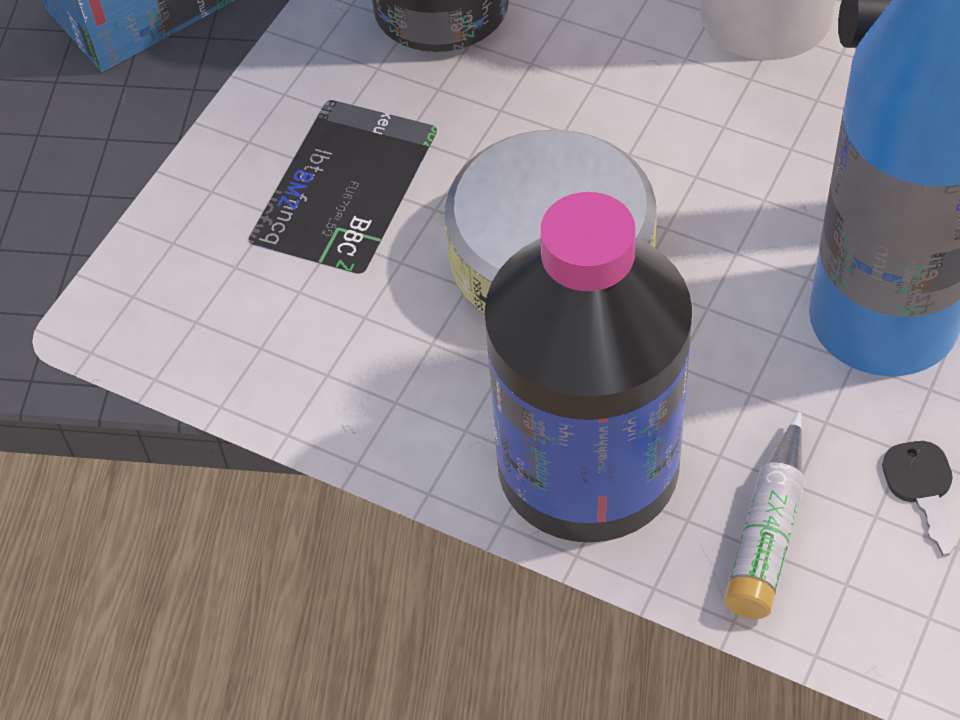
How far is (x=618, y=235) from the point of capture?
0.55 meters

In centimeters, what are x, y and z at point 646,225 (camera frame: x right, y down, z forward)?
(6.6, -5.3, 68.7)

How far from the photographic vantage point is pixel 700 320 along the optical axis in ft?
2.30

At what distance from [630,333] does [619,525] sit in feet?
0.34

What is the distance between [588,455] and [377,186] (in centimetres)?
20.4

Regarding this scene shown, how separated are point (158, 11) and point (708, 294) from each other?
0.939ft

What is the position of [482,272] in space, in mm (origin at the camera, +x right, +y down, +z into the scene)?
(1, -34, 680)

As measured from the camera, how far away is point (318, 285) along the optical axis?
721 mm

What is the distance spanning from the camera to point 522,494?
0.64m

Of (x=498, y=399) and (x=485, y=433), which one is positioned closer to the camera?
(x=498, y=399)

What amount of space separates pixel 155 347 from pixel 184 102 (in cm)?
13.5

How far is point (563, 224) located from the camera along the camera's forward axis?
1.803 feet

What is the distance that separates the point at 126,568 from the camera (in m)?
1.36

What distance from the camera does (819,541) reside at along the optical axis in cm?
64.1

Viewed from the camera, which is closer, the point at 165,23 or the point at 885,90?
the point at 885,90

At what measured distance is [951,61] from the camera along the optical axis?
551mm

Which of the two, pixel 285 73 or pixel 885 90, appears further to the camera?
pixel 285 73
